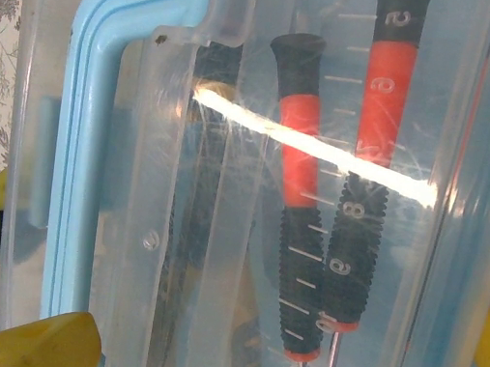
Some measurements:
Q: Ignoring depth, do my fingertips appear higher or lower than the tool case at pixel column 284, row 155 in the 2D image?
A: lower
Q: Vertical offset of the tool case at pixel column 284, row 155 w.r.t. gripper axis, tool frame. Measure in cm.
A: up 2.7 centimeters
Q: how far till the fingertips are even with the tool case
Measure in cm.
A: 4.9 centimeters
